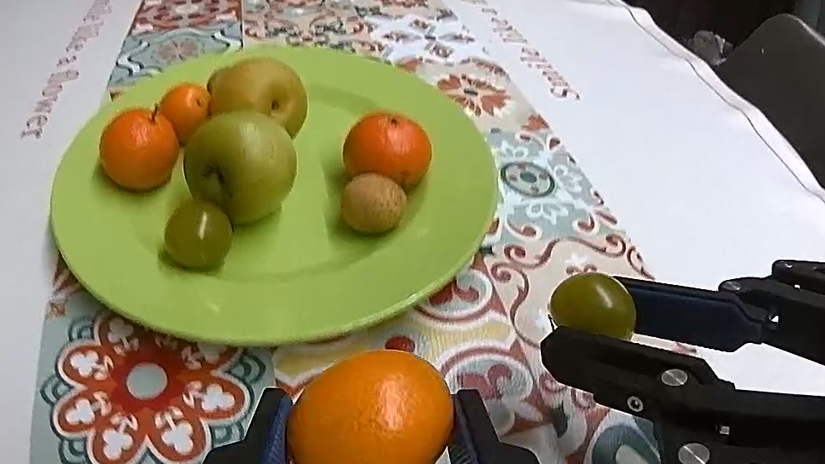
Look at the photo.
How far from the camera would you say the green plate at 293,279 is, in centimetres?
About 20.5 centimetres from the camera.

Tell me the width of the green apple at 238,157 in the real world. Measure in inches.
1.9 inches

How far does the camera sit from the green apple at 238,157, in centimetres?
Depth: 20.0 centimetres.

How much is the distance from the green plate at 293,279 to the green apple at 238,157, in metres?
It comes to 0.054 metres.

